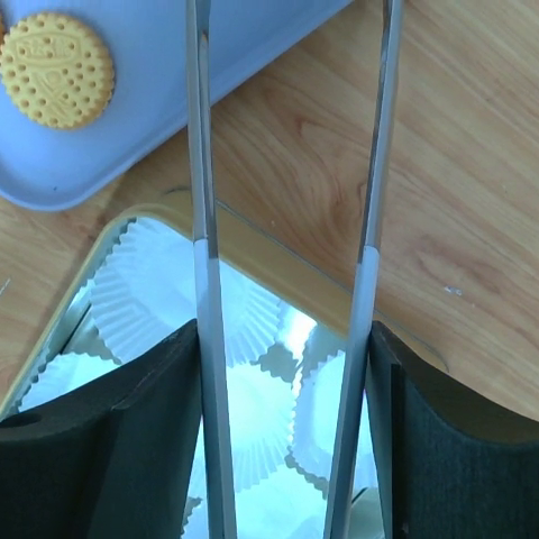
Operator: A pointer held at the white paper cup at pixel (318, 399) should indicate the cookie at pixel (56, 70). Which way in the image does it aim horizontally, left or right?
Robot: Left
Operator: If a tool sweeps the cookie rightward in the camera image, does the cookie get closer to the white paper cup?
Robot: Yes
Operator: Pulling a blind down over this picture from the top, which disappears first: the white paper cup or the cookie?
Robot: The cookie
